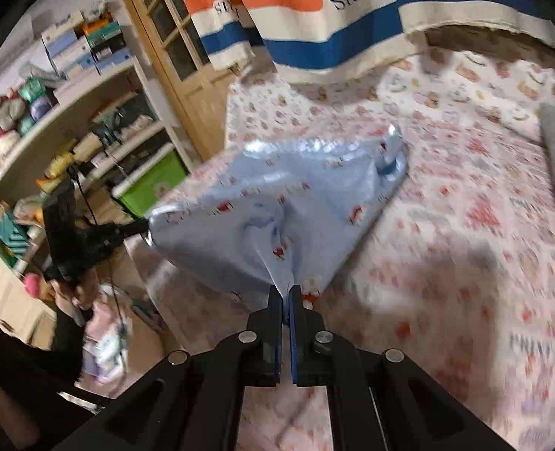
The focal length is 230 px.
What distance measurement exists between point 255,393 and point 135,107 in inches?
56.79

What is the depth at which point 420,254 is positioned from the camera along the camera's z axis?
0.16m

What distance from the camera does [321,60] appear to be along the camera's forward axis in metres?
0.33

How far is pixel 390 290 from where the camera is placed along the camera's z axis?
153mm

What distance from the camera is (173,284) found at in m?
0.26

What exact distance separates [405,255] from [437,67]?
1.202 feet

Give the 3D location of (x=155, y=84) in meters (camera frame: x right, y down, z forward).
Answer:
(-0.735, -0.847, 1.018)

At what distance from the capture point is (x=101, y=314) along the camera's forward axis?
2.397 feet

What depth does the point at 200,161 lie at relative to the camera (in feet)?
4.62

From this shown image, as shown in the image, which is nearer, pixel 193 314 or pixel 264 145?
pixel 193 314

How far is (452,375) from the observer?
88 millimetres

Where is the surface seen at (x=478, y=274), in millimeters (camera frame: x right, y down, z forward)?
(161, 38, 125)

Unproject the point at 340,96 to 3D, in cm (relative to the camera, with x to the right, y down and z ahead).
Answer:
(14.1, -29.7, 44.4)

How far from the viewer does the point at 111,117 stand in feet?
2.99

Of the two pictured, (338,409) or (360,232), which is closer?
(338,409)

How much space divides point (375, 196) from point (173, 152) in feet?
4.27

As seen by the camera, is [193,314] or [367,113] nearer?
[193,314]

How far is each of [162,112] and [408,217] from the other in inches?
54.53

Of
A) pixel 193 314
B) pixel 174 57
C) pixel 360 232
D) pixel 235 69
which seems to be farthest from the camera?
pixel 174 57

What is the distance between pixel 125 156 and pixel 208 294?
1.16m

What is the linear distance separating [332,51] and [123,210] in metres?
1.28

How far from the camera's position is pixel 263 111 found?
62.8cm

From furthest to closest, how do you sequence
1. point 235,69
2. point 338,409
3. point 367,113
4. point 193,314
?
1. point 235,69
2. point 367,113
3. point 193,314
4. point 338,409
